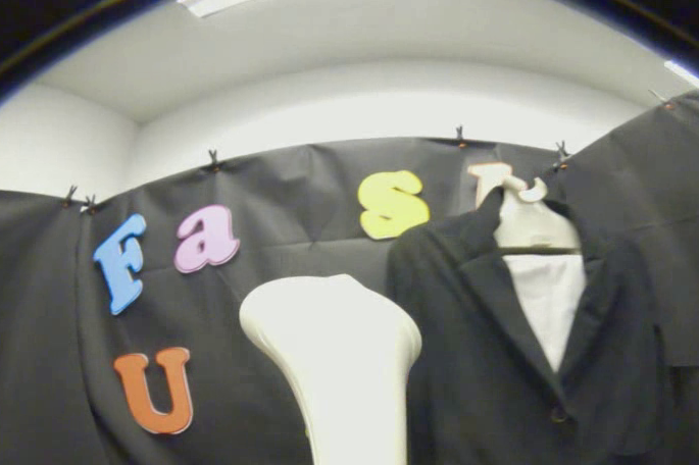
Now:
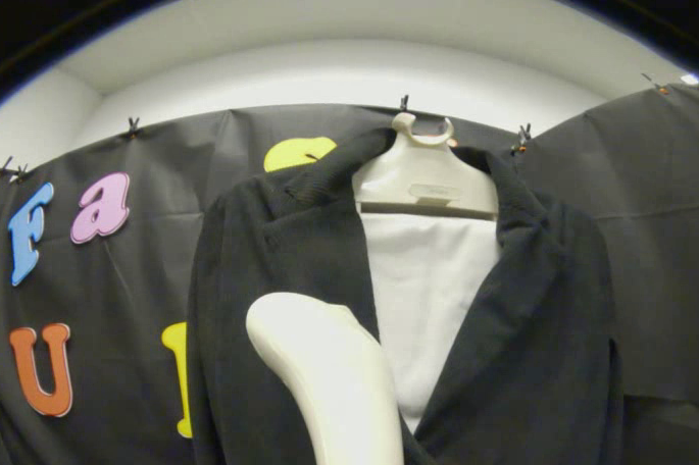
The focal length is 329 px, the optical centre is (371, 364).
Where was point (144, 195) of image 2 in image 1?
[249, 226]
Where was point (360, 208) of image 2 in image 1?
[502, 252]
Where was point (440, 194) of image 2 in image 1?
[547, 240]
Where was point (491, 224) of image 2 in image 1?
[578, 258]
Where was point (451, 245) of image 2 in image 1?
[558, 274]
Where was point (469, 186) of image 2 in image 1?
[561, 230]
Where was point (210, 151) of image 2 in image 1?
[305, 185]
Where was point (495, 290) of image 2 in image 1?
[588, 300]
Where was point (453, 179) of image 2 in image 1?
[551, 227]
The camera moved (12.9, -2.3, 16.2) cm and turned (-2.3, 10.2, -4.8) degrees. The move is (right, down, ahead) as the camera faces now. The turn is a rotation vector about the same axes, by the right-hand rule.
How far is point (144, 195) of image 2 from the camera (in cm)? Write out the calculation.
In image 1: (249, 226)
Lens distortion: too large to triangulate
Depth by eye: about 56.0 cm
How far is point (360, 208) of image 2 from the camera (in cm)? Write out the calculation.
In image 1: (502, 252)
Lens distortion: too large to triangulate
Depth by eye: about 25.1 cm
